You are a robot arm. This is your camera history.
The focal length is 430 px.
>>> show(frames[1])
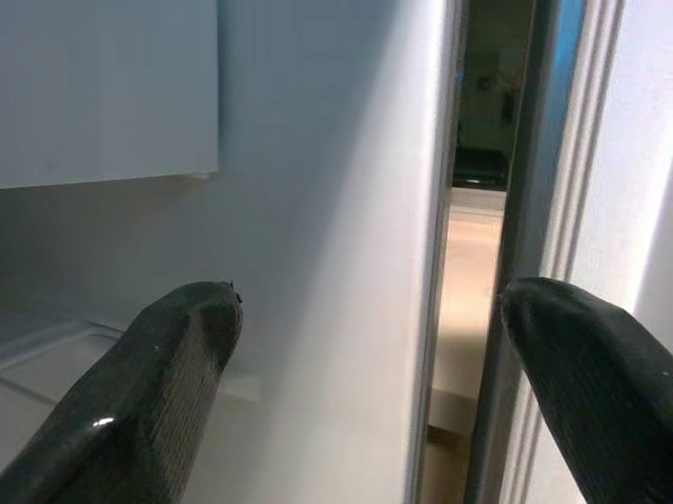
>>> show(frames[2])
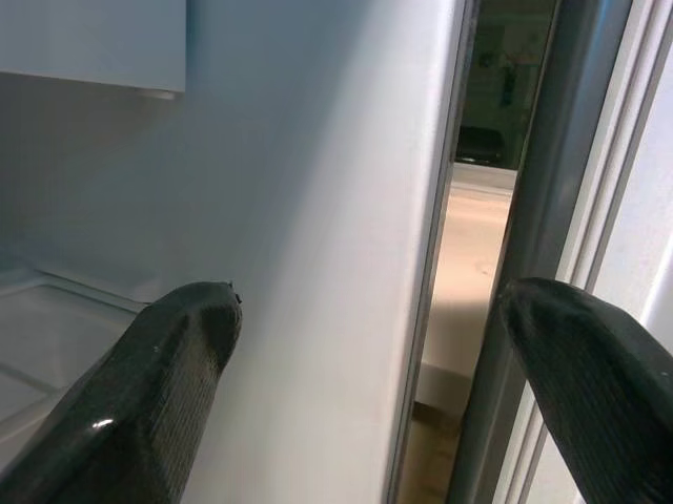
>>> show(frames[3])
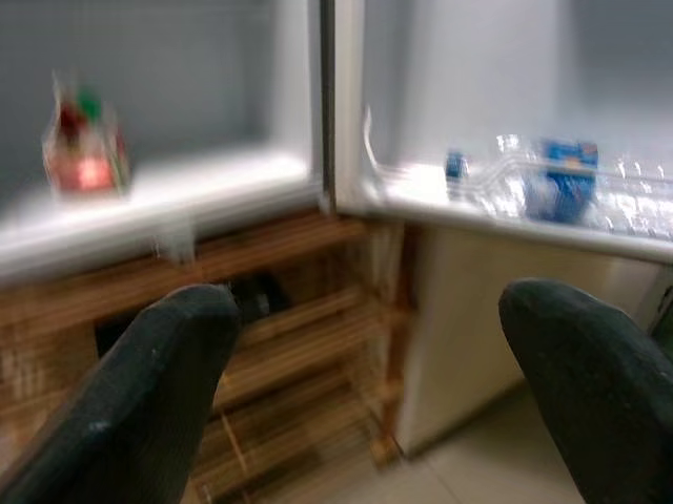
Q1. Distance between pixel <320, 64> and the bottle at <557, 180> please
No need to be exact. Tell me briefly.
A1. Just about 25 cm.

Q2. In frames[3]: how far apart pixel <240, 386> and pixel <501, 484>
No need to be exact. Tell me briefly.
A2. Roughly 61 cm.

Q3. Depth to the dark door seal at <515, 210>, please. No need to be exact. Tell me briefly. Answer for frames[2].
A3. The camera is 16 cm from the dark door seal at <515, 210>.

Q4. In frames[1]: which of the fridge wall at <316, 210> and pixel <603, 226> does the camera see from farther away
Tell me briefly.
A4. The farther one is the fridge wall at <316, 210>.

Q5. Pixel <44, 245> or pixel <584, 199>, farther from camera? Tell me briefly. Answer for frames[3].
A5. It's pixel <44, 245>.

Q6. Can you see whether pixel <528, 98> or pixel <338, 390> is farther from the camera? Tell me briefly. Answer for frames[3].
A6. Pixel <338, 390>.

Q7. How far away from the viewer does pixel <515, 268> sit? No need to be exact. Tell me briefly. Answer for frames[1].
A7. It's roughly 17 cm from the lens.

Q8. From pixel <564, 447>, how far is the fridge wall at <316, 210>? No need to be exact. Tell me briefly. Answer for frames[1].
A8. They're about 13 cm apart.

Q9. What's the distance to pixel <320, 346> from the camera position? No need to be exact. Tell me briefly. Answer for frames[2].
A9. I'd estimate 20 cm.

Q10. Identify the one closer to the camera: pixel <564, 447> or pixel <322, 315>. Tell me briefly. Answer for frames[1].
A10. That's pixel <564, 447>.

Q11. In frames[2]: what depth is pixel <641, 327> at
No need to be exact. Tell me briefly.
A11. It's 7 cm away.

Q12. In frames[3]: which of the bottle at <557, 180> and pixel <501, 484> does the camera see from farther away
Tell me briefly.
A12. That would be pixel <501, 484>.

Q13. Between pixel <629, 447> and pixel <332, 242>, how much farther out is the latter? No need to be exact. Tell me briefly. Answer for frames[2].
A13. Approximately 13 cm.

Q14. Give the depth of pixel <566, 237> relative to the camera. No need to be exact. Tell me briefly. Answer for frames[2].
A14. It's about 15 cm away.

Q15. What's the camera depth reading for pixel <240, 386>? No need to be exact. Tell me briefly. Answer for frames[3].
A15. 52 cm.

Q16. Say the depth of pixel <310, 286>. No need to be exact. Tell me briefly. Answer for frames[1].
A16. 20 cm from the camera.

